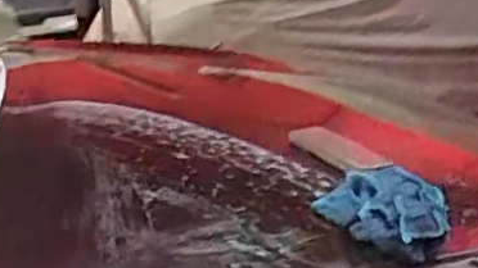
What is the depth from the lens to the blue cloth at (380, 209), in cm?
66.4
